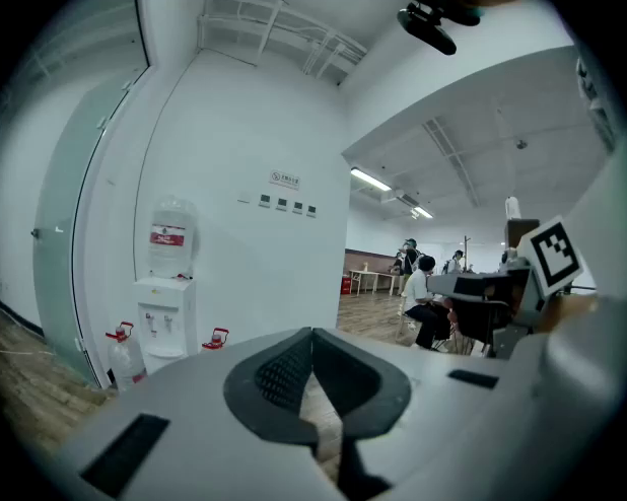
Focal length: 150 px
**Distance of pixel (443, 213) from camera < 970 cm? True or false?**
True

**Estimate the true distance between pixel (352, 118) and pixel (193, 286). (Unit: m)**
~2.230 m

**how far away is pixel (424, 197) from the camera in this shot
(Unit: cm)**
About 474.7 cm from the camera.

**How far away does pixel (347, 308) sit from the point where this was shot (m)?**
It's roughly 3.231 m from the lens.

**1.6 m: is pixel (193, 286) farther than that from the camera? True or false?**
False

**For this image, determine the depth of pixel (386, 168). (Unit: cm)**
Maybe 363.3 cm.

